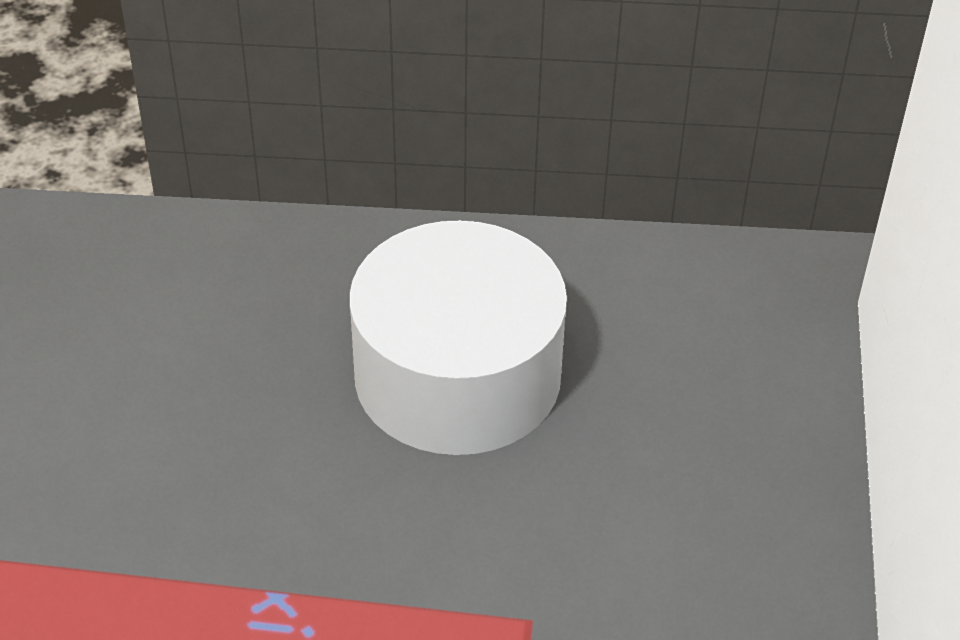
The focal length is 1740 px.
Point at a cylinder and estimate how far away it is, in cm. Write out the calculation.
Location: (457, 336)
Opposite edges: (458, 221), (458, 454)
Apparent span = 454 - 221 = 233 px
Real span ≈ 4.3 cm
Distance from the camera = focal length * real span / apparent span = 1740 * 4.3 / 233 = 32.1 cm
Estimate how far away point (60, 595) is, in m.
0.189
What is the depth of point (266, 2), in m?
0.753
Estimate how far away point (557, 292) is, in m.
0.310
